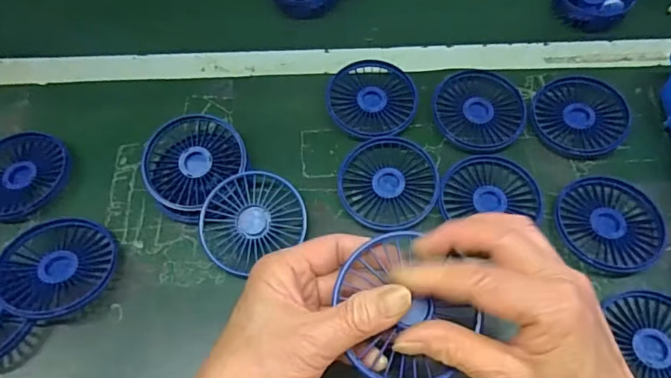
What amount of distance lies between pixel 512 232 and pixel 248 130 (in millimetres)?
290

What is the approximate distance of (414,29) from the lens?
974 millimetres

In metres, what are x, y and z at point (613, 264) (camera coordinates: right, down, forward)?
(0.227, 0.061, 0.390)

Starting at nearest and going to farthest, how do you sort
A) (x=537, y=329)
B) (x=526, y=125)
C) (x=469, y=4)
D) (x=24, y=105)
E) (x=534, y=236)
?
(x=537, y=329) → (x=534, y=236) → (x=526, y=125) → (x=24, y=105) → (x=469, y=4)

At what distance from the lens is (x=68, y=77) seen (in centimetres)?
52.5

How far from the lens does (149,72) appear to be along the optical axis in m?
0.528

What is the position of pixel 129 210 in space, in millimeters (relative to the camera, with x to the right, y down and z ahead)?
(-183, 19, 456)

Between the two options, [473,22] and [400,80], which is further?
[473,22]

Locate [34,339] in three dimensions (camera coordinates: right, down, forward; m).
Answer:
(-0.239, 0.119, 0.417)

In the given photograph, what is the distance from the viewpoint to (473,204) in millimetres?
421

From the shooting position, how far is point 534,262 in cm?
26.0

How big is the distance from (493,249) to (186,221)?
28.1 centimetres

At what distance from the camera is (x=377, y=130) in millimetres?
461

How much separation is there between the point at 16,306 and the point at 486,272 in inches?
14.06

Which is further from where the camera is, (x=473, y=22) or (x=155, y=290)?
(x=473, y=22)

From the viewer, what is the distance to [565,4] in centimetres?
52.7

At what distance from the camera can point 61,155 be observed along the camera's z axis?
1.551 ft

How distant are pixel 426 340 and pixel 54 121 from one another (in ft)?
1.444

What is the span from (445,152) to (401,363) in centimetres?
23.3

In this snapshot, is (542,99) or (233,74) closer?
(542,99)

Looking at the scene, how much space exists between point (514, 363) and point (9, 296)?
0.376 meters

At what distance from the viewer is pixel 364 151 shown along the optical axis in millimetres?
451

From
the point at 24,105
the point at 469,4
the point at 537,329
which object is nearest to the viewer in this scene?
the point at 537,329
